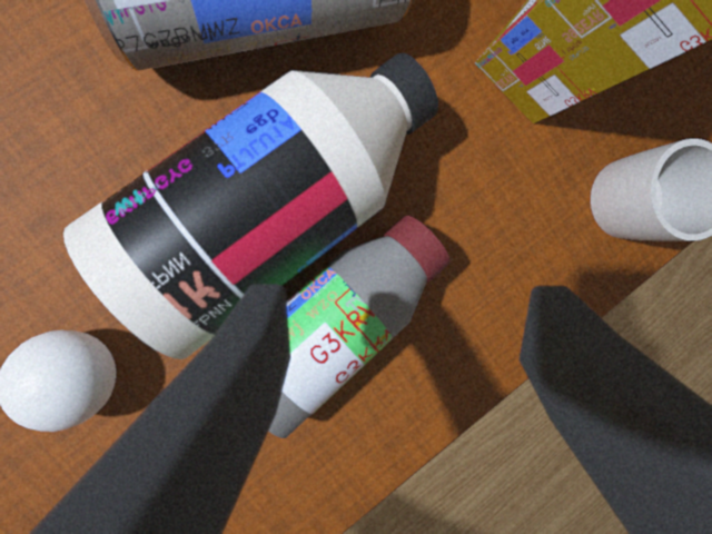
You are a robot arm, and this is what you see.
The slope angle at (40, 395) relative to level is 7°.
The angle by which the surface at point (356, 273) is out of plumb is 51°.
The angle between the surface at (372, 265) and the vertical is 50°.
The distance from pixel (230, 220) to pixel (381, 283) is 0.065 m.
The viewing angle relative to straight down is 11°.
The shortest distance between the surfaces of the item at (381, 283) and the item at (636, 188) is 0.098 m.
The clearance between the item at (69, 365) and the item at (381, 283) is 0.043 m.
